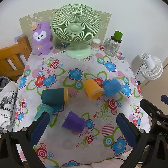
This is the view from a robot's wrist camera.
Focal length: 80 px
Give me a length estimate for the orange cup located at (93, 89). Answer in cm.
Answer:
9.4cm
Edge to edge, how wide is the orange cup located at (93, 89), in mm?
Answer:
63mm
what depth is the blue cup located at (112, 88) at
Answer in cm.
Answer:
33.1cm
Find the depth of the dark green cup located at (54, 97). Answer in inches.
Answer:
11.4in
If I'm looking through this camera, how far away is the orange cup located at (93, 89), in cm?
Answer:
30.9cm
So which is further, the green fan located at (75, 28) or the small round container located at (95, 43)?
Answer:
The small round container
